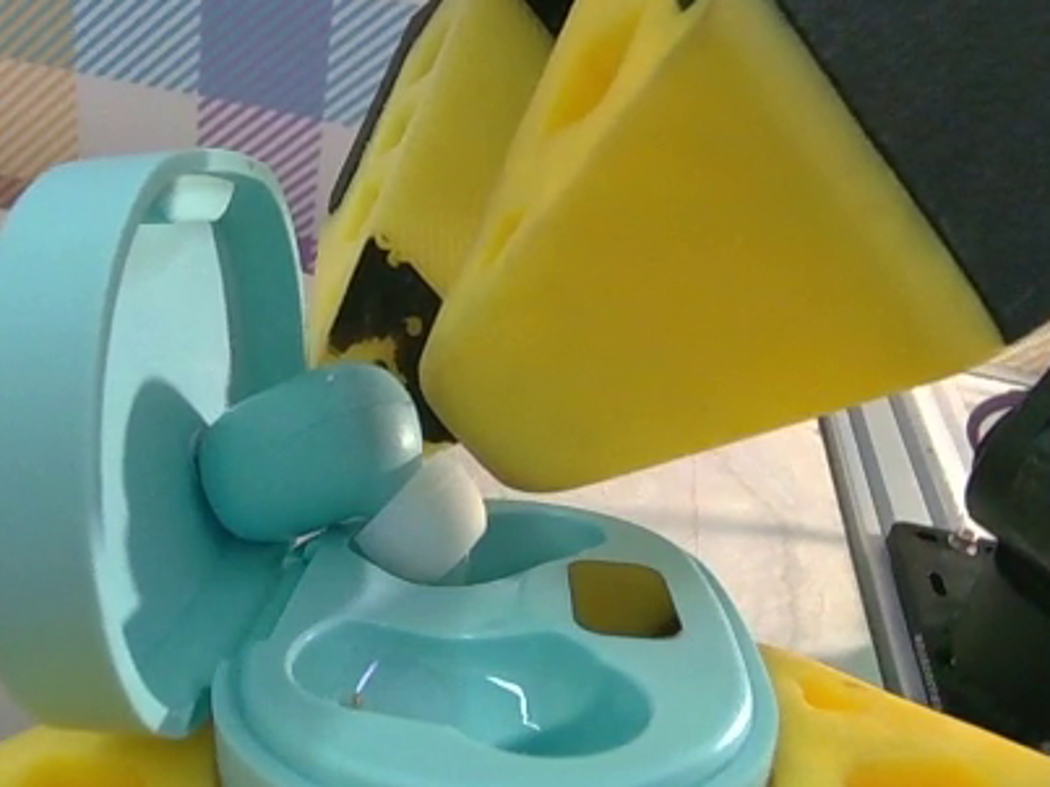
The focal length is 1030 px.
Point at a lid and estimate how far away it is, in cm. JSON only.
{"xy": [144, 595], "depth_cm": 6.8}
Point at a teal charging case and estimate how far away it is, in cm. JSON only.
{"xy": [509, 757], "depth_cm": 5.8}
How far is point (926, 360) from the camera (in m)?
0.074
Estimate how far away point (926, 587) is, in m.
0.468
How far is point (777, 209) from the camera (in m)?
0.070
